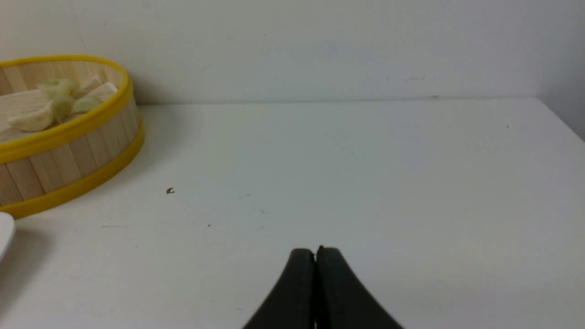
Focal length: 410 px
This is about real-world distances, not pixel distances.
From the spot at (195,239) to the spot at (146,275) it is 48 millimetres.
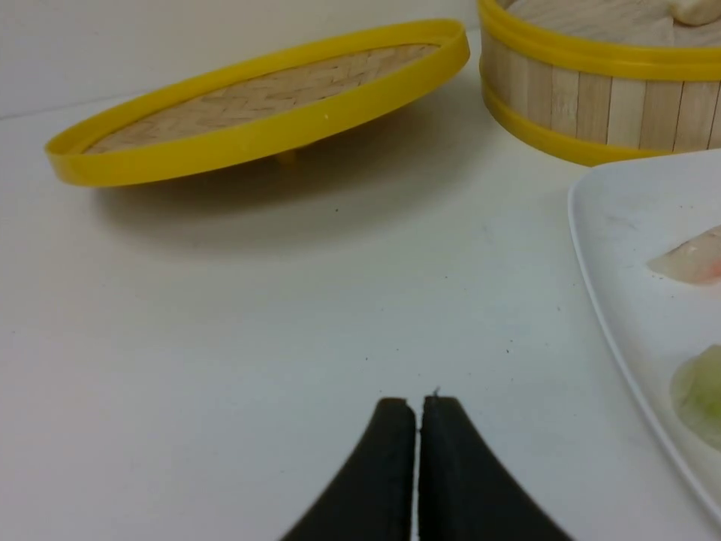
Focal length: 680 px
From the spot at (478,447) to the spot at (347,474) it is 20 millimetres.
